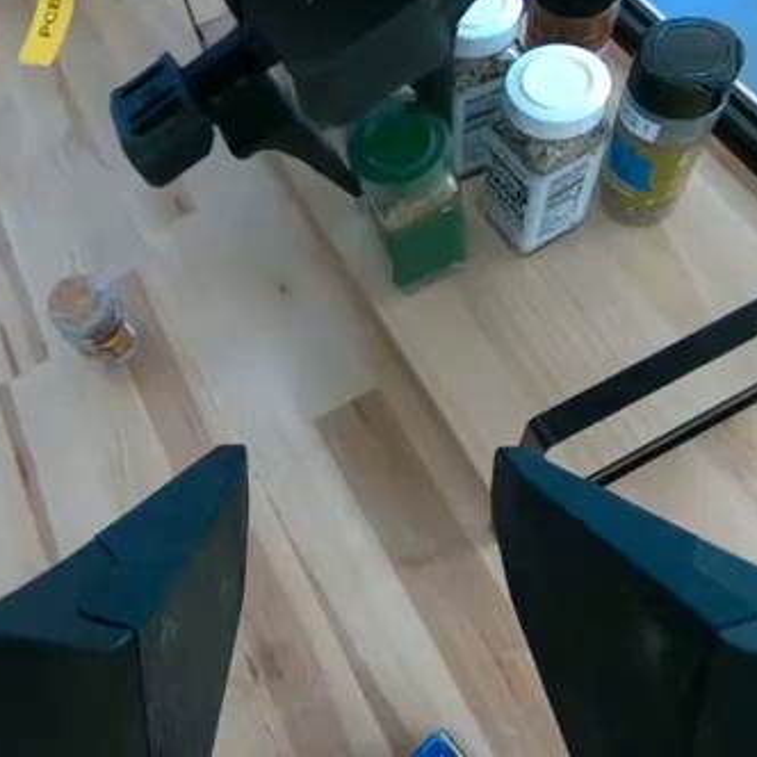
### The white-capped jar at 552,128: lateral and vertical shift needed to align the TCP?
Right by 0.10 m, then up by 0.03 m

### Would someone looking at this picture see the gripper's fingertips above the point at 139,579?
Yes

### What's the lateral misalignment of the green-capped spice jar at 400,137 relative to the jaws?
Right by 0.03 m

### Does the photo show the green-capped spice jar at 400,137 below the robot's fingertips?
No

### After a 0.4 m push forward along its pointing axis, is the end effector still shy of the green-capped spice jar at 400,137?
No

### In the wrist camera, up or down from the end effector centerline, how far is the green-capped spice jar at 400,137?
Up by 0.03 m

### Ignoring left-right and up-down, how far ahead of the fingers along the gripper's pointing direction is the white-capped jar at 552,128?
0.24 m

